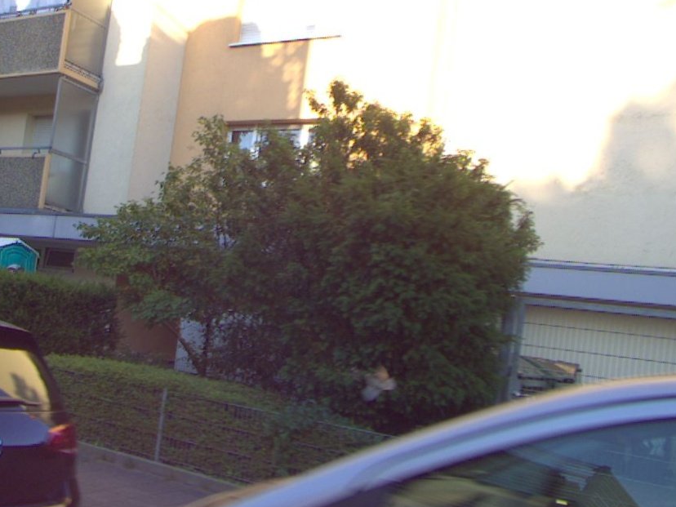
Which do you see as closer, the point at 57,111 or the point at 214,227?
the point at 214,227

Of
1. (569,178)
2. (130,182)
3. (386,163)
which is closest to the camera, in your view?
(386,163)

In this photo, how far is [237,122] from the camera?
16022mm

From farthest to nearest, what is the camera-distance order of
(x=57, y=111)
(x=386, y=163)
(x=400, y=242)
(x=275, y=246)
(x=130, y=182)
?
(x=57, y=111) → (x=130, y=182) → (x=275, y=246) → (x=386, y=163) → (x=400, y=242)

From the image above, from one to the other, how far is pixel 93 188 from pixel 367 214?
1044 centimetres

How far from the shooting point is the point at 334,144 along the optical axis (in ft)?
31.0

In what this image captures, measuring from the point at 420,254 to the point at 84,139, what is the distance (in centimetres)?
1108

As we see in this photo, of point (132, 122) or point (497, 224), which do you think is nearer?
point (497, 224)

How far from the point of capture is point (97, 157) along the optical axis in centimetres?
1604

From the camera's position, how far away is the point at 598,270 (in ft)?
42.2

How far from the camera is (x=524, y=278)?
25.2 ft

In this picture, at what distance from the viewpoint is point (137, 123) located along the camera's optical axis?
15701mm

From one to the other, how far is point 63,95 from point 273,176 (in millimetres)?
8832

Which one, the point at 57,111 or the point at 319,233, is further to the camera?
the point at 57,111

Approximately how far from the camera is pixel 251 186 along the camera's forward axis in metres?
8.07

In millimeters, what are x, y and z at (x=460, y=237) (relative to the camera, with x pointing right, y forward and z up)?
(994, 6975, 116)

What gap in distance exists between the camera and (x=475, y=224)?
308 inches

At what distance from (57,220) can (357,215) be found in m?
9.21

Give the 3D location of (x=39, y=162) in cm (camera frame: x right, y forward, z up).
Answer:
(-575, 1498, 170)

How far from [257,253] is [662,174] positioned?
8.24 m

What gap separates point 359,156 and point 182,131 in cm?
804

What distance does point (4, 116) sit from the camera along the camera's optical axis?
17.5 meters

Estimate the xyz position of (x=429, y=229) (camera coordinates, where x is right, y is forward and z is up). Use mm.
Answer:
(734, 6907, 187)
